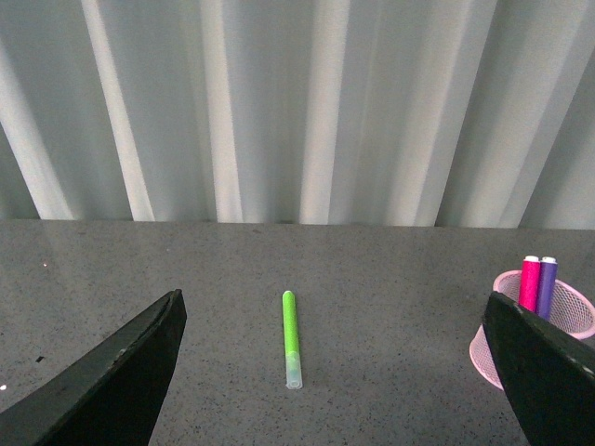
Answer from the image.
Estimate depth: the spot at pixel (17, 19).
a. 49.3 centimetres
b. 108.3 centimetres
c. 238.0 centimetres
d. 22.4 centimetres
a
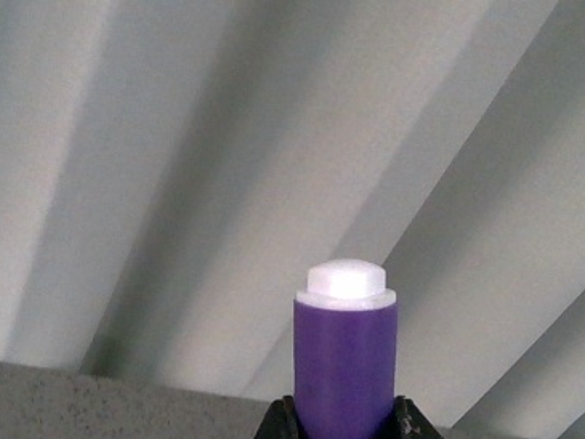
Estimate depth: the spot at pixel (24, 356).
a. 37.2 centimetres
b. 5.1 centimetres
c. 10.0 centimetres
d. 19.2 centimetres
a
